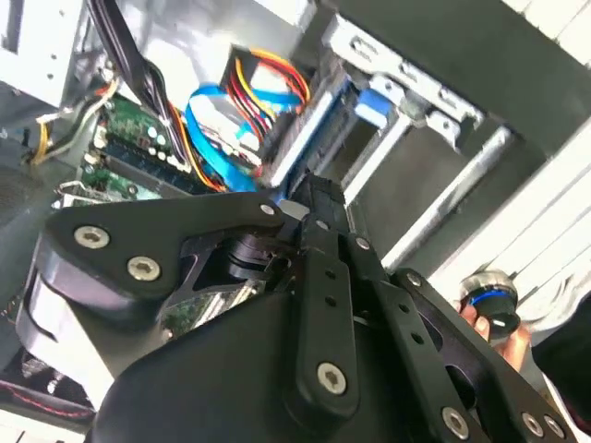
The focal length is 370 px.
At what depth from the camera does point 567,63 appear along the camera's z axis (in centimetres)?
15.4

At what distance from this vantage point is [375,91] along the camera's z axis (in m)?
0.179

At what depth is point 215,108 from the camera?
1.108 ft

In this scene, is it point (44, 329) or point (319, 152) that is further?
point (319, 152)

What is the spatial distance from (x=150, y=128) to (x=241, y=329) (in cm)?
30.4

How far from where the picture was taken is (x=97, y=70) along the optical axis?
0.924ft

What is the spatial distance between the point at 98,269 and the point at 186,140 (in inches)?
9.34

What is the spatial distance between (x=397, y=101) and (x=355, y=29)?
1.67 inches

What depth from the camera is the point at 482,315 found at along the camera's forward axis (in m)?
0.408

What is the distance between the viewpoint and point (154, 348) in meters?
0.069

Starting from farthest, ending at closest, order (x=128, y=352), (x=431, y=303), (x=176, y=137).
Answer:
(x=176, y=137), (x=431, y=303), (x=128, y=352)

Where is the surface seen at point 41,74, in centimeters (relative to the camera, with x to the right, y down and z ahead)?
(-12.1, -7.0, 17.3)

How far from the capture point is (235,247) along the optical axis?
4.21 inches

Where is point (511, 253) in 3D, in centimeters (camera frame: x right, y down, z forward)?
(25.3, 3.9, 42.2)

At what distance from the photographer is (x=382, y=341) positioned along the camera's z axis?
8.7cm

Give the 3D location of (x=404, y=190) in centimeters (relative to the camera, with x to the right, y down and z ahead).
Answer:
(8.5, -2.3, 28.4)

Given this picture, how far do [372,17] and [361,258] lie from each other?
99 millimetres

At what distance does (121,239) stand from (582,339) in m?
0.890

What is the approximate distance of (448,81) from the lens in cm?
15.8

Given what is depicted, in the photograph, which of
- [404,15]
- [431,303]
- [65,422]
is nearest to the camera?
[431,303]

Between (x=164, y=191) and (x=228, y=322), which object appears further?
(x=164, y=191)

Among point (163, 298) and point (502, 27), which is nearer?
point (163, 298)

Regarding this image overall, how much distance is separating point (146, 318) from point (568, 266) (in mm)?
506
